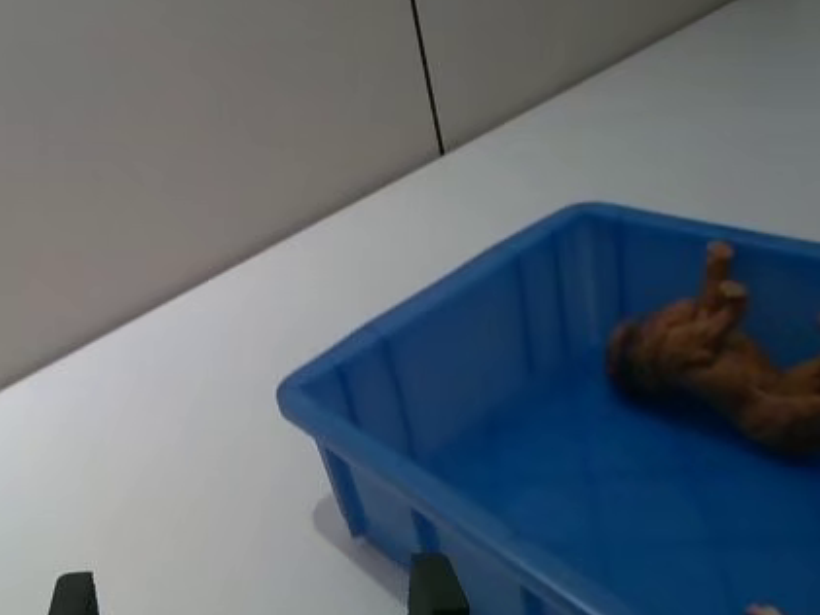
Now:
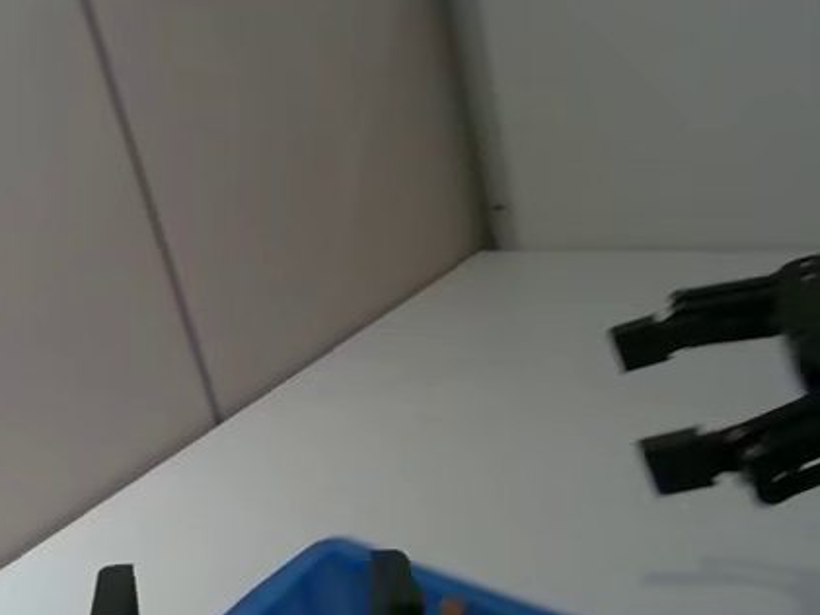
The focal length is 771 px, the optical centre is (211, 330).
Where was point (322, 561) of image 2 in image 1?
[574, 221]
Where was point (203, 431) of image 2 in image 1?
[424, 160]
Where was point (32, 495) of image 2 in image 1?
[258, 203]
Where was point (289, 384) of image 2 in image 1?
[521, 118]
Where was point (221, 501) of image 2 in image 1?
[445, 215]
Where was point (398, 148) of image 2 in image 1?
out of view
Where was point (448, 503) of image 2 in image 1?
[704, 215]
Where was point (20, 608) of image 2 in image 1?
[248, 295]
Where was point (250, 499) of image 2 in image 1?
[477, 213]
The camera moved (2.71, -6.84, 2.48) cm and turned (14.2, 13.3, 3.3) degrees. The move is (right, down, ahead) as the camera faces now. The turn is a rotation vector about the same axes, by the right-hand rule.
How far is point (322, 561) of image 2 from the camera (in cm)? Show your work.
In image 1: (574, 221)
Lens distortion: small
Corrected for the turn = (574, 221) rotated by (-14.2, -13.3, -3.3) degrees = (371, 401)
Shift in y = 401 - 561 = -160 px
Pixels from centre = 401 - 330 = 71 px
Depth = (focal length * move down - pixels from centre * move ahead) / shift = (771 * (-6.84) - 71 * 2.48) / (-160) = (-5273.64 - 176.08) / (-160) = -5449.72 / (-160) = 34.1 cm
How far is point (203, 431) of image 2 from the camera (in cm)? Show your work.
In image 1: (424, 160)
Lens distortion: small
Corrected for the turn = (424, 160) rotated by (-14.2, -13.3, -3.3) degrees = (232, 351)
Shift in y = 351 - 431 = -80 px
Pixels from centre = 351 - 330 = 21 px
Depth = (focal length * move down - pixels from centre * move ahead) / shift = (771 * (-6.84) - 21 * 2.48) / (-80) = (-5273.64 - 52.08) / (-80) = -5325.72 / (-80) = 66.6 cm
